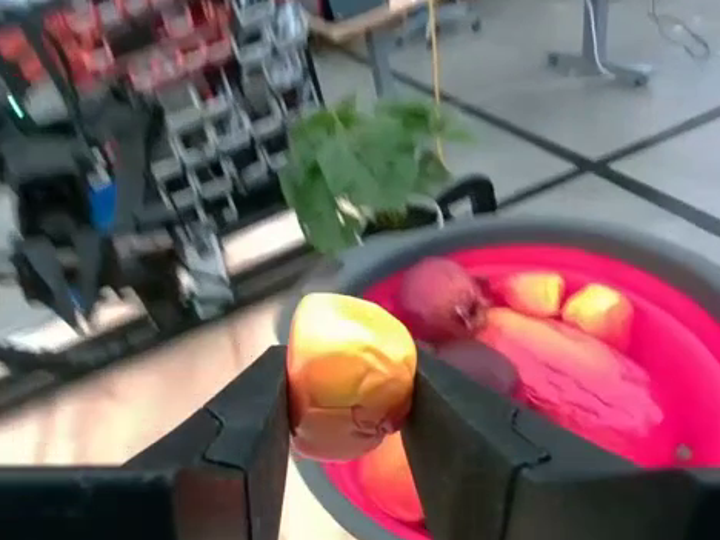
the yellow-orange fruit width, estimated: 2.3 cm
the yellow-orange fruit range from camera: 8.8 cm
